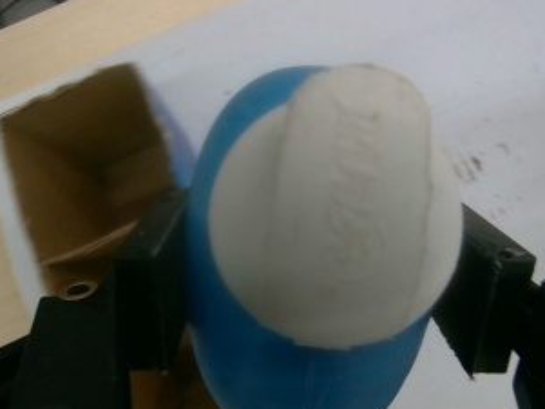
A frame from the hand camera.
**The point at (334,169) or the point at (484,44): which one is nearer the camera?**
point at (334,169)

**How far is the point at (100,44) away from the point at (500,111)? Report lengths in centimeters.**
43.3

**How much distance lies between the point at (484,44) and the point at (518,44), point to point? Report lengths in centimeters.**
3.6

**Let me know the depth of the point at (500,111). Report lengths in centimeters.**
41.1

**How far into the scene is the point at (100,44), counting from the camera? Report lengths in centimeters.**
42.5

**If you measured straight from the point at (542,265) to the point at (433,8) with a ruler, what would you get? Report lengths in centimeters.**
29.0

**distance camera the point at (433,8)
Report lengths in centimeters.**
42.2

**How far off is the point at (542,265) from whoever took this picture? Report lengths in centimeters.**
39.6

